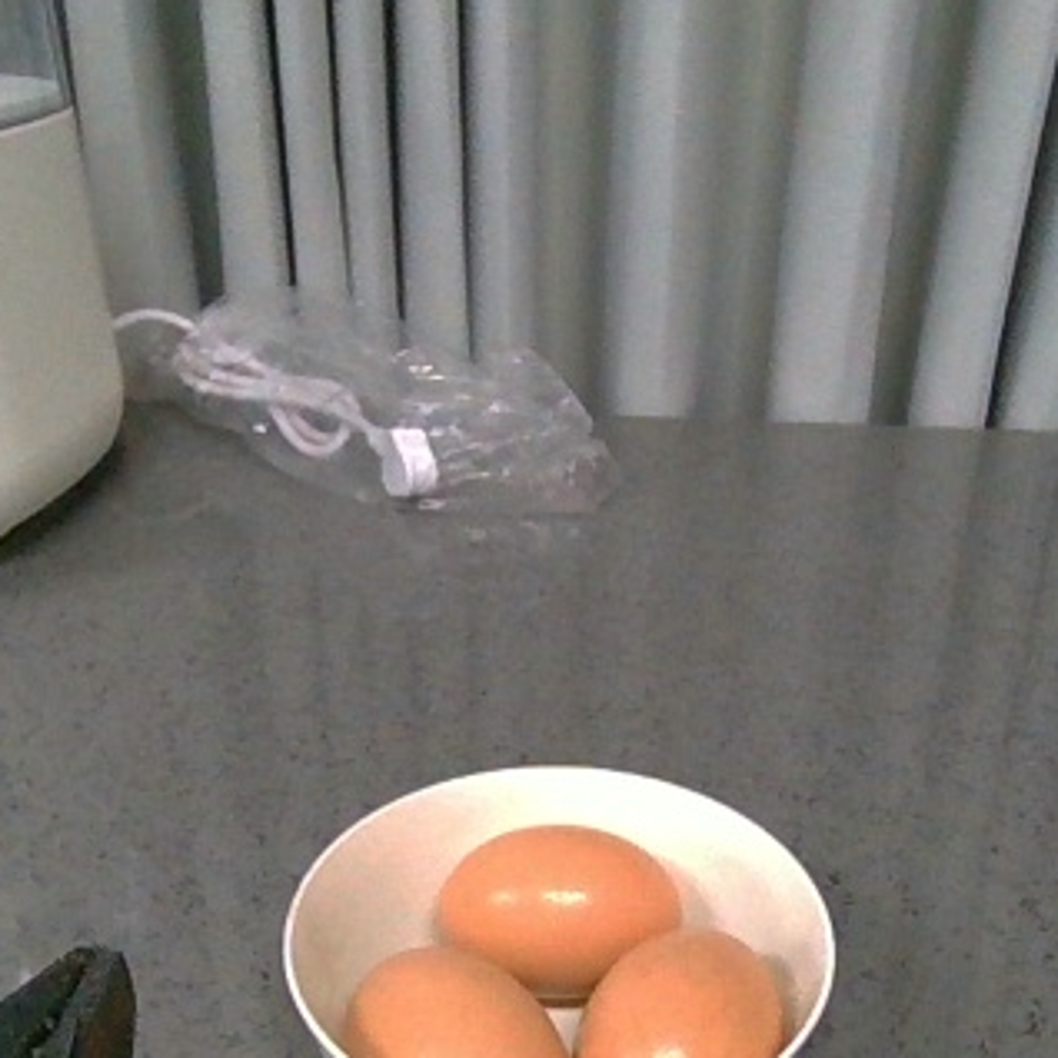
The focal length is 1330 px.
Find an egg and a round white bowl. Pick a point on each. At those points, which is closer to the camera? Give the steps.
Egg: at (683, 1019), depth ~ 26.5 cm
Round white bowl: at (364, 899), depth ~ 31.5 cm
Comparison: 26.5 < 31.5
Closer: egg
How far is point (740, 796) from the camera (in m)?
0.418
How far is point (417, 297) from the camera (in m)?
0.713
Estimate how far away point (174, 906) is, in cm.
36.7
